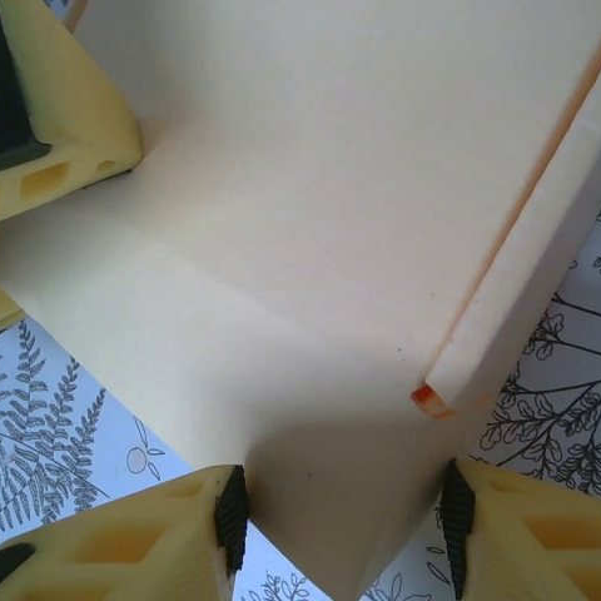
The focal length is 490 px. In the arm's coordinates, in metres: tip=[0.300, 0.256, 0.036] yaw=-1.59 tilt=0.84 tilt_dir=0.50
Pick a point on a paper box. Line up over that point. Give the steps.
Paper box: pixel (351, 219)
Spot straight below the gripper: (345, 486)
Gap right in the image ~ 0.011 m
Gap up in the image ~ 0.046 m
Image right, in the arm's axes = (cos(yaw), sin(yaw)) = (cos(-1.59), sin(-1.59)) = (-0.019, -1.000)
Image up, in the arm's axes = (-sin(yaw), cos(yaw)) = (1.000, -0.019)
Move = gap right * image right + gap up * image up = 0.011 * (-0.019, -1.000) + 0.046 * (1.000, -0.019) = (0.046, -0.012) m
New position = tip + move = (0.300, 0.256) + (0.046, -0.012) = (0.346, 0.244) m
Length of the move = sqrt(0.046**2 + (-0.012)**2) = 0.048 m
Already lined up (within 0.02 m)? 0.048 >= 0.02, so no
